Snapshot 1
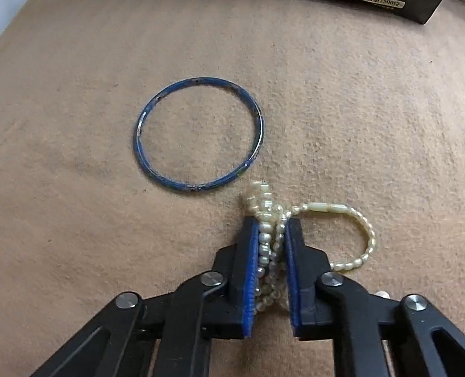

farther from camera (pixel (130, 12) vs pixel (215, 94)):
Pixel (130, 12)
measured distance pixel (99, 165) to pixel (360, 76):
16.4cm
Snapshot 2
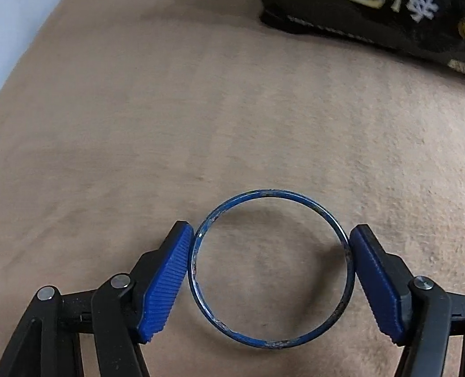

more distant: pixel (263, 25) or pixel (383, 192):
Pixel (263, 25)
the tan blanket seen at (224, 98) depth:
15.5cm
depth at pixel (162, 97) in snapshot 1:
15.1cm
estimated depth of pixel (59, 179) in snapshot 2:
14.5cm
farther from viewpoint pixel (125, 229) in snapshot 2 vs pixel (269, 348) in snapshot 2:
Pixel (125, 229) in snapshot 2
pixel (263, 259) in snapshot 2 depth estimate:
12.2cm
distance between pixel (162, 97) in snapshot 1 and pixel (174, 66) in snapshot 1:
2.6cm
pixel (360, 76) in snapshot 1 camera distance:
14.8cm
